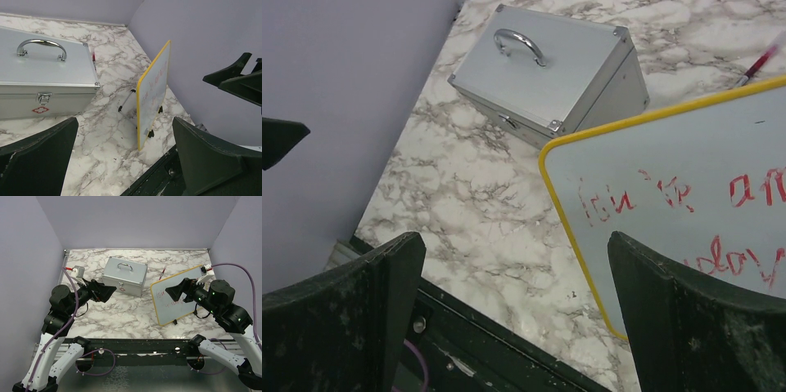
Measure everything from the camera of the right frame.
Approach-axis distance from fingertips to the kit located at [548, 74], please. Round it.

32 centimeters or so.

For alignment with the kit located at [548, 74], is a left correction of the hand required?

No

